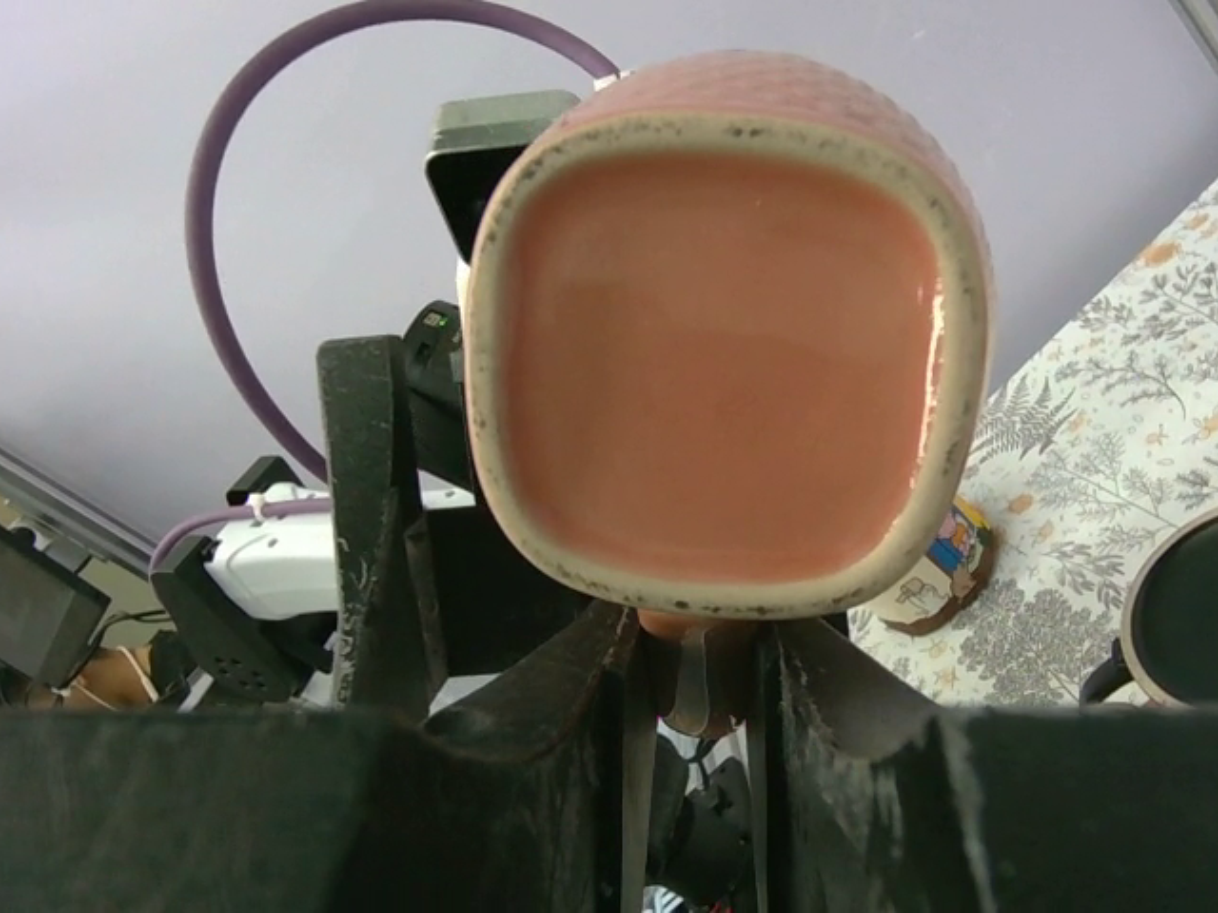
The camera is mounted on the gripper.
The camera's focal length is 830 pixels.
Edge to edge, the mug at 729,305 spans 5.0cm.
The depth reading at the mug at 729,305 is 7.9cm.
